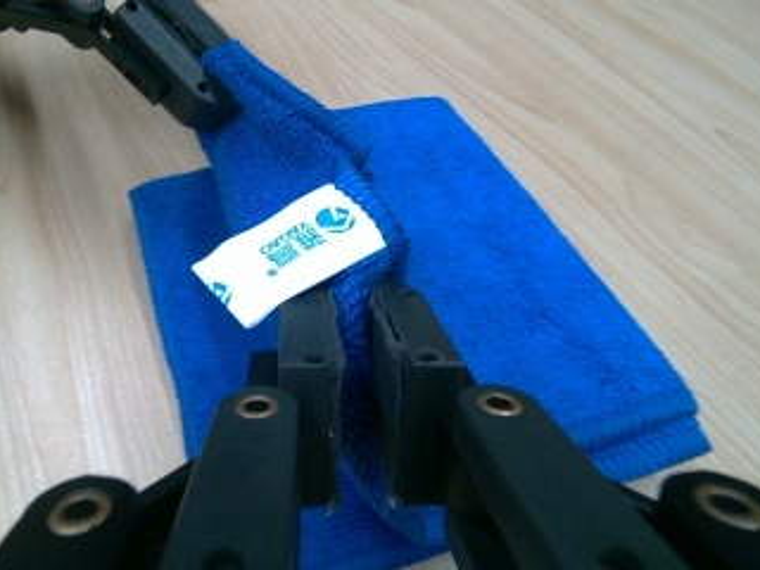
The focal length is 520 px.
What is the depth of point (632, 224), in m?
0.200
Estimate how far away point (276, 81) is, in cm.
13.8
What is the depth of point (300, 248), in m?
0.094
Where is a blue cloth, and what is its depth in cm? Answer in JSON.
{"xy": [549, 338], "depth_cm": 15.8}
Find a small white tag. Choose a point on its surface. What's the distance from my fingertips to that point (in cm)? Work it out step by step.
Where the fingertips would meet: at (346, 314), depth ≈ 11.2 cm
Small white tag: at (321, 233), depth ≈ 9.4 cm
Forward = object depth - fingertip depth = 9.4 - 11.2 = -1.8 cm
Right of the fingertips ≈ -0.6 cm
Down from the fingertips ≈ -1.6 cm
Straight-line distance = sqrt(forward^2 + right^2 + down^2) = sqrt((-1.8)^2 + (-0.6)^2 + (-1.6)^2) = 2.5 cm
